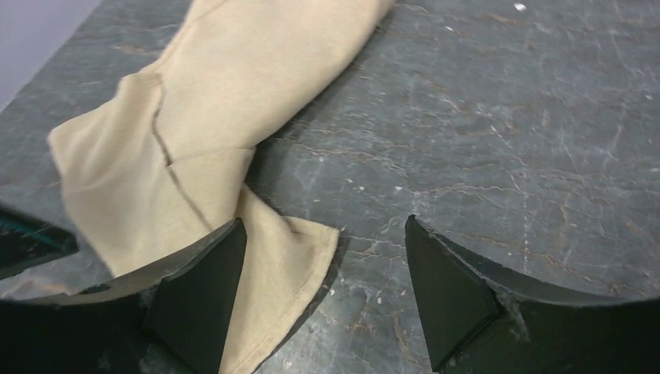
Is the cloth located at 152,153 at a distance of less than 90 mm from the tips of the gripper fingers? Nope.
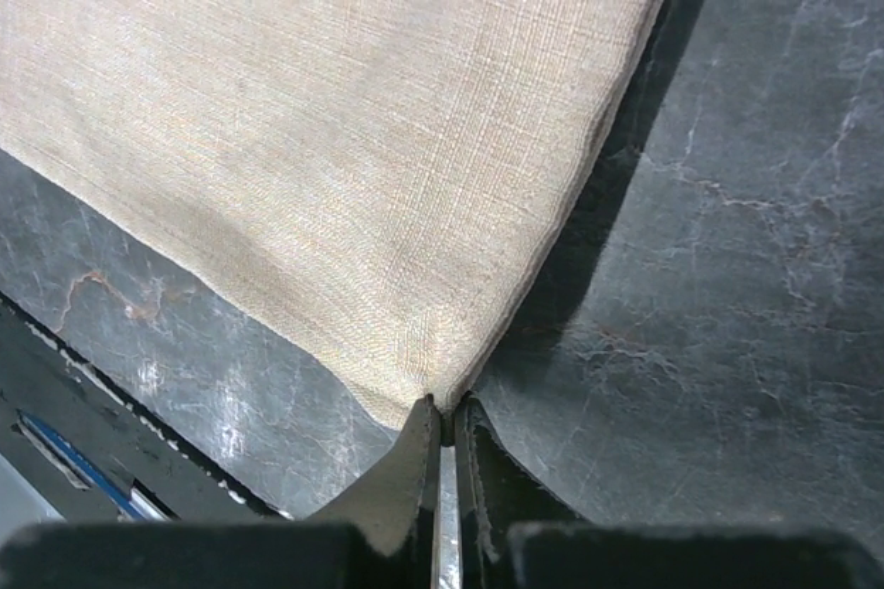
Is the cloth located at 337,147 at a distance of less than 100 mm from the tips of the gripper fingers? Yep.
